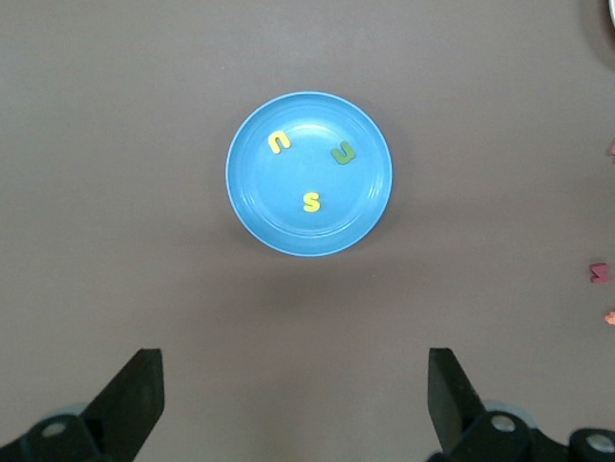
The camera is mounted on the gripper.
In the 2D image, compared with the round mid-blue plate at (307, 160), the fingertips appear lower.
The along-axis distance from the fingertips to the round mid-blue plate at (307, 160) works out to 392 millimetres.
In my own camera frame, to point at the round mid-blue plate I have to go up.
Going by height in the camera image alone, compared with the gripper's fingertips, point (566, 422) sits lower.
